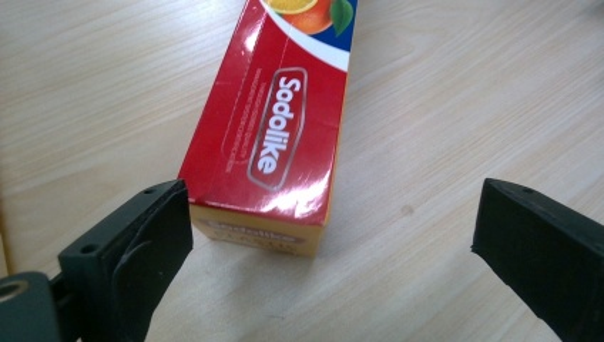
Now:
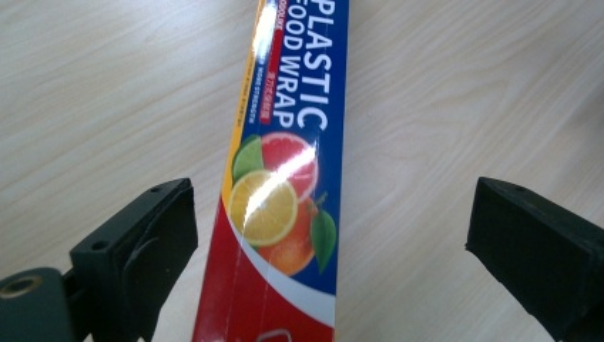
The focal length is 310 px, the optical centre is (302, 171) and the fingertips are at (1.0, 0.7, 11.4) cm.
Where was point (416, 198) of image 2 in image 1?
[433, 61]
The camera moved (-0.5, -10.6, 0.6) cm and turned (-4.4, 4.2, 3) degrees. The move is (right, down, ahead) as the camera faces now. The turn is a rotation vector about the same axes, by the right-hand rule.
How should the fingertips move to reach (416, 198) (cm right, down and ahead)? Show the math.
In image 1: (433, 61)
Lens distortion: small
Without the rotation = (433, 61) rotated by (4.4, -4.2, -3) degrees = (404, 31)
Shift in y = 31 - 198 = -167 px
Pixels from centre = 31 - 171 = -140 px
Depth = (focal length * move down - pixels from centre * move ahead) / shift = (310 * (-10.6) - (-140) * 0.6) / (-167) = (-3286 - (-84)) / (-167) = -3202 / (-167) = 19.2 cm
Right of the camera = (x - centre x) * depth / focal length = (416 - 302) * 19.2 / 310 = 7.1 cm
Down from the camera = (y - centre y) * depth / focal length = (198 - 171) * 19.2 / 310 = 1.7 cm
Offset = (right, down, depth) - fingertips = (7.1, 1.7, 19.2) - (1.0, 0.7, 11.4) = (6.1, 1.0, 7.8) cm
If I closed now, would that point be between the fingertips? no
